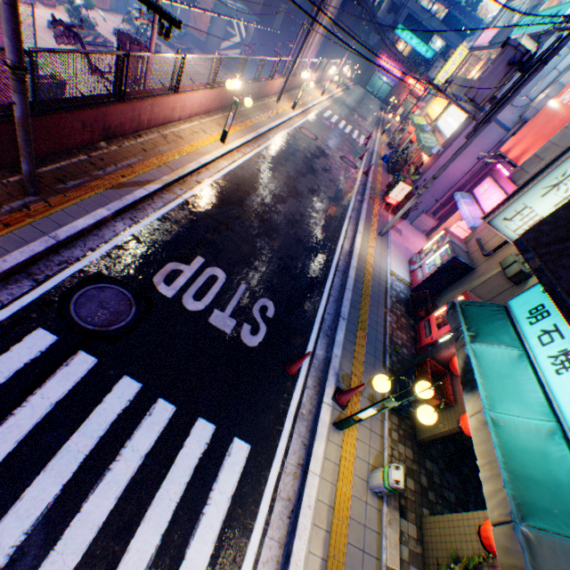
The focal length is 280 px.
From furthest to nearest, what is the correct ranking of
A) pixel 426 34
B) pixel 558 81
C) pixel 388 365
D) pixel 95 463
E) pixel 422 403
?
pixel 426 34 > pixel 558 81 > pixel 388 365 > pixel 422 403 > pixel 95 463

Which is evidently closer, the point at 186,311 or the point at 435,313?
the point at 186,311

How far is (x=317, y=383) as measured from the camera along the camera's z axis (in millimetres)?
6625

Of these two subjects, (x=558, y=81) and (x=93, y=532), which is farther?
(x=558, y=81)

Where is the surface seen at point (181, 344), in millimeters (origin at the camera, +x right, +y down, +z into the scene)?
(-2056, 1174, 5648)

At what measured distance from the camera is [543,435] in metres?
3.80

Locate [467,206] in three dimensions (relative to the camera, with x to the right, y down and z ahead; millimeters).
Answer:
(8522, -3688, 13336)

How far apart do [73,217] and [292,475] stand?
6722 mm

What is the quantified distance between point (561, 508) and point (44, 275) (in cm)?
821

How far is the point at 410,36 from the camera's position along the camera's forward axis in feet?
158

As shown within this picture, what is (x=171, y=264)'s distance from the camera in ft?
22.1

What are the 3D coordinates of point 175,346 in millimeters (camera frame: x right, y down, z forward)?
(-2144, 1206, 5555)

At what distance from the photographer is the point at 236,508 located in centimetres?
444

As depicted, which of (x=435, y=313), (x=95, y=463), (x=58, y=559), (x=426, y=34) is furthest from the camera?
(x=426, y=34)

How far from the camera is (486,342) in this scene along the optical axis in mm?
5156

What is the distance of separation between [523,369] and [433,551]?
3.60 meters

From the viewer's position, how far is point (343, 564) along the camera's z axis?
14.6ft

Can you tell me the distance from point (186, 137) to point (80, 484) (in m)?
10.4

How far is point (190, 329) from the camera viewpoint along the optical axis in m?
5.93

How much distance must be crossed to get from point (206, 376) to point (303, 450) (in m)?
2.35

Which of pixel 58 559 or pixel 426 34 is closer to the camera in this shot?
pixel 58 559

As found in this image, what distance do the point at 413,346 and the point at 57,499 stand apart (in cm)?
895

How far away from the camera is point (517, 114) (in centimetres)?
1259
